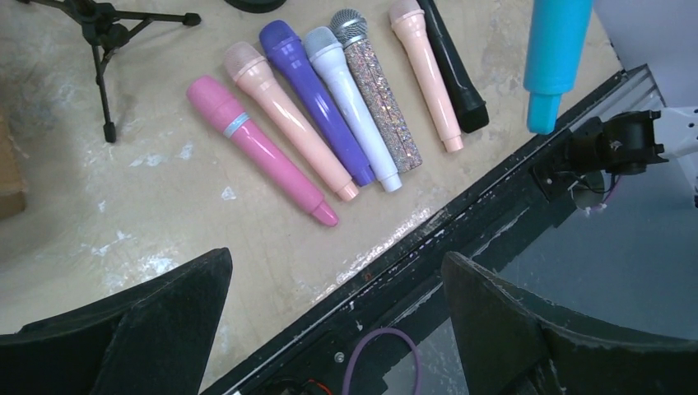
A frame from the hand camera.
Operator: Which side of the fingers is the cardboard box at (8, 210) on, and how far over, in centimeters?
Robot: Left by 33.3 cm
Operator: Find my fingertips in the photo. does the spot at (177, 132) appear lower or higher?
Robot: Higher
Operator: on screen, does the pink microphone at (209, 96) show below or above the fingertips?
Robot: Above
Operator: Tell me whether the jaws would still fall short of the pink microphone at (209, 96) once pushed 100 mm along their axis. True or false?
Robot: True
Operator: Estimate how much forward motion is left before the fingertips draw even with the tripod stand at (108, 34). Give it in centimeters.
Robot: 26.5 cm
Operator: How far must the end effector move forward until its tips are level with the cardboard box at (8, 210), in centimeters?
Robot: 14.3 cm
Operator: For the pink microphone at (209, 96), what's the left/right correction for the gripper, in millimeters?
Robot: Left by 155 mm
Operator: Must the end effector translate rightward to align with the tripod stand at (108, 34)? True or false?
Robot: False
